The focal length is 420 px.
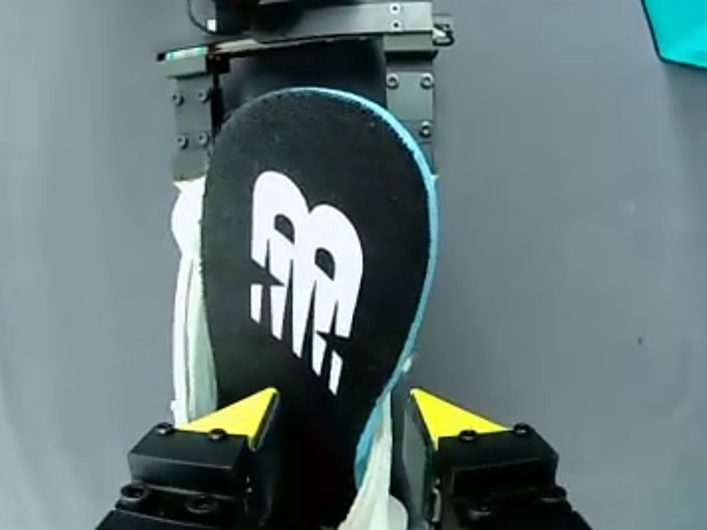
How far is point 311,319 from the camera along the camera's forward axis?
0.109 m

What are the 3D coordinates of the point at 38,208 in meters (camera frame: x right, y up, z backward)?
(-0.226, 0.037, -0.236)

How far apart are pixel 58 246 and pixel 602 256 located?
1.116ft

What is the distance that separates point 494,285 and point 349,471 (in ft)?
0.428

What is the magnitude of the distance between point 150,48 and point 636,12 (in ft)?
1.027

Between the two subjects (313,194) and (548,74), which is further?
(548,74)

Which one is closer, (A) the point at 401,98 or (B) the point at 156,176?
(A) the point at 401,98

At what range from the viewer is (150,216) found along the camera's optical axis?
0.740 feet

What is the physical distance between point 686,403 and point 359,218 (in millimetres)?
259

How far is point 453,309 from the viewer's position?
0.692 feet

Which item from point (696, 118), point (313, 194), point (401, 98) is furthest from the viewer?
point (696, 118)

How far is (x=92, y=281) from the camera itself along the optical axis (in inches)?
9.22

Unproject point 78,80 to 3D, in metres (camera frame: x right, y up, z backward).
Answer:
(-0.193, 0.126, -0.226)

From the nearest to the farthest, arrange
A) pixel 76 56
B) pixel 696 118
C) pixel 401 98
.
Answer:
1. pixel 401 98
2. pixel 696 118
3. pixel 76 56

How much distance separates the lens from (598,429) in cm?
20.6

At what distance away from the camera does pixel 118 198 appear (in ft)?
0.746

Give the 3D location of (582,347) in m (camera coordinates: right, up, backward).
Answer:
(0.127, -0.047, -0.204)

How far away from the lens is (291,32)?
14.8 cm

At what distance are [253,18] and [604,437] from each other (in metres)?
0.290

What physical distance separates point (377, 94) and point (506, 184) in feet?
0.270

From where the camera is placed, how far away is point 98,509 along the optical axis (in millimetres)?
253

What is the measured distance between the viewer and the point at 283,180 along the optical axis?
10.5 cm
